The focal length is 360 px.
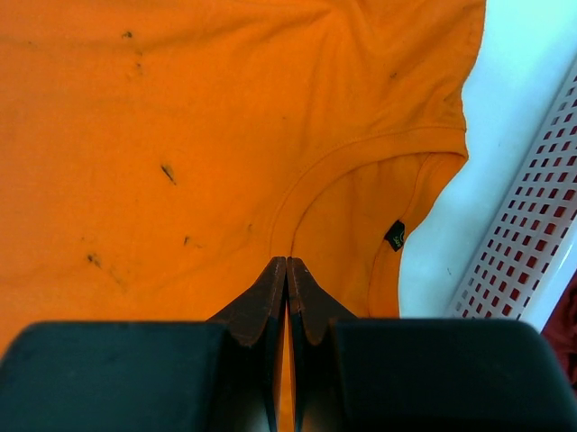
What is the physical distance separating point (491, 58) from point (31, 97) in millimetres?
306

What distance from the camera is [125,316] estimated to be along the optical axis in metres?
0.251

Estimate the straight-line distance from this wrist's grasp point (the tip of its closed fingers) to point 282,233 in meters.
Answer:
0.097

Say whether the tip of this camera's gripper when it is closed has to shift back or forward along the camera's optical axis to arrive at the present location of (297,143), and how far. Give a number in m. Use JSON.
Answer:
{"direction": "forward", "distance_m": 0.088}

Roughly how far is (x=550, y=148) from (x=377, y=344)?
26.7 centimetres

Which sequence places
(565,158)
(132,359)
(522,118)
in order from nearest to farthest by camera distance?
(132,359) → (565,158) → (522,118)

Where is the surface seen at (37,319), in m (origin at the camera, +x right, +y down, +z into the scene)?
(-0.173, 0.073, 0.245)

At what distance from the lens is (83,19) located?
210 millimetres

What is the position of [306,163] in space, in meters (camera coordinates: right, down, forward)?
(0.014, -0.034, 0.239)

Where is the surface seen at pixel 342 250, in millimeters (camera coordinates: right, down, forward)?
(41, 26, 258)

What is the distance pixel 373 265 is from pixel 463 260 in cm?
7.5

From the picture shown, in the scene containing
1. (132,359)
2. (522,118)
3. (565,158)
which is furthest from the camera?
(522,118)

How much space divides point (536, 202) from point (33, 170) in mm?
319

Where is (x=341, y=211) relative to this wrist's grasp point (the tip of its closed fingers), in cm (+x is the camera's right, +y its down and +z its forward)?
(3.9, -2.3, 10.2)

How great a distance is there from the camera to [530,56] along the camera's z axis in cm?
24.9

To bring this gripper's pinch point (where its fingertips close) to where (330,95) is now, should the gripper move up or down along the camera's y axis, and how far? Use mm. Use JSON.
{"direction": "up", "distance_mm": 99}

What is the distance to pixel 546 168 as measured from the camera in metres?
0.225

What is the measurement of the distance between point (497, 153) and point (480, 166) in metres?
0.016

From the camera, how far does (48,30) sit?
20.9cm

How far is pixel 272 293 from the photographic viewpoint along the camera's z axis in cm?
10.1

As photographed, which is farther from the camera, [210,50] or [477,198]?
[477,198]

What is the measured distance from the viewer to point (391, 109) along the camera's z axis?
0.778 feet

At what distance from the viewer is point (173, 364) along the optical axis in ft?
0.103

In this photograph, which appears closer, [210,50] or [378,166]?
[210,50]

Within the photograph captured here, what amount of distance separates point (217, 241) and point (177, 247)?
0.028 m

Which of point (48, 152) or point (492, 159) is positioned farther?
point (492, 159)

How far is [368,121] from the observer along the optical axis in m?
0.234
